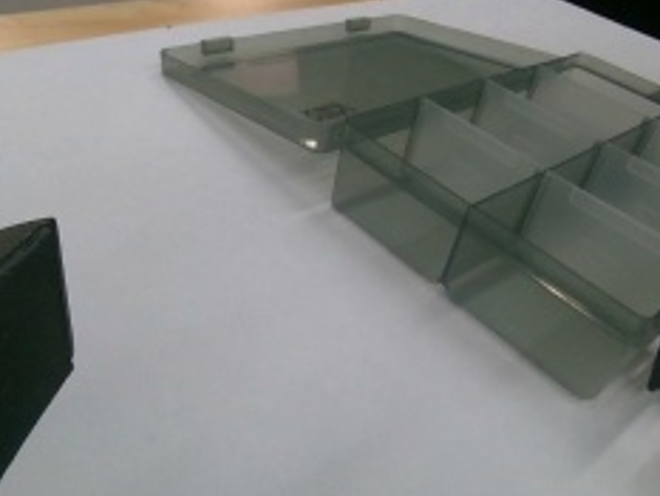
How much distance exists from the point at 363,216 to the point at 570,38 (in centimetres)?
35.2

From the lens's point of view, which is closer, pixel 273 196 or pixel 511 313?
pixel 511 313

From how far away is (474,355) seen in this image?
0.21 meters

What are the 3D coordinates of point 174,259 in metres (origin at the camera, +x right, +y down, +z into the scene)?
(-0.057, 0.004, 0.224)

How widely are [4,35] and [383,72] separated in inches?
9.66

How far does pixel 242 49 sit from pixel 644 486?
0.985ft

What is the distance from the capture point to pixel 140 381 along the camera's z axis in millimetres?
182

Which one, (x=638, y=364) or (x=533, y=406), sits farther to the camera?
(x=638, y=364)

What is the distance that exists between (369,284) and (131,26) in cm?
30.7

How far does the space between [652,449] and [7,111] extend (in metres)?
0.29

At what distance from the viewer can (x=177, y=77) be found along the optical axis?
1.055ft

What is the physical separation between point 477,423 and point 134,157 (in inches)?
7.07

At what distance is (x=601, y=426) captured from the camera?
0.20 meters

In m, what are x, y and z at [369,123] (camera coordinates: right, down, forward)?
(0.016, -0.051, 0.253)

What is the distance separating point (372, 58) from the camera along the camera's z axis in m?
0.39

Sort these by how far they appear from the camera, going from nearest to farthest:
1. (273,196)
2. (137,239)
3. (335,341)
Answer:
(335,341) → (137,239) → (273,196)

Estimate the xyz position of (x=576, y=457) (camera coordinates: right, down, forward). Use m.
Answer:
(0.074, 0.063, 0.189)

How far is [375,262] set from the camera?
0.795 feet

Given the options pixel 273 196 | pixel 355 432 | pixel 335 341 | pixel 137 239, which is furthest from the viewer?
pixel 273 196

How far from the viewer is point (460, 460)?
0.593 ft

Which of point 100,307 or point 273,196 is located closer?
point 100,307

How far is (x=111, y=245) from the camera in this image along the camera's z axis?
224mm

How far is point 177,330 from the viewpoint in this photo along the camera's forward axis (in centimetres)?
19.9
